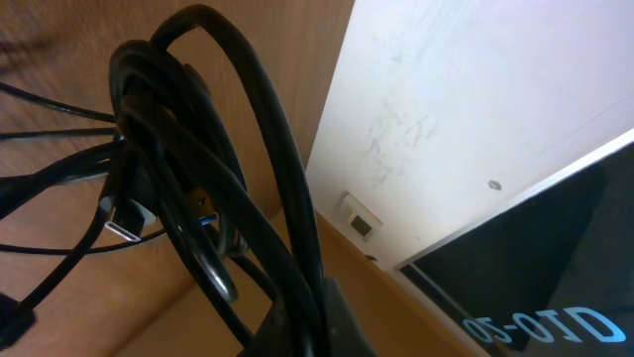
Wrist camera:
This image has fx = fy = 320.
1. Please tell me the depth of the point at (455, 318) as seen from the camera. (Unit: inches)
34.9 inches.
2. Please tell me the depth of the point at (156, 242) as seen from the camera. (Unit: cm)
52.3 centimeters.
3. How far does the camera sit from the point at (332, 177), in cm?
85.3 centimeters.
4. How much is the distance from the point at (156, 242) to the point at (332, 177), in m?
0.461 meters.
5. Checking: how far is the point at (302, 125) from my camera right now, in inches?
26.1 inches.
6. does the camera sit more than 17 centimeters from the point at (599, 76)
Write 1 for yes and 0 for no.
1
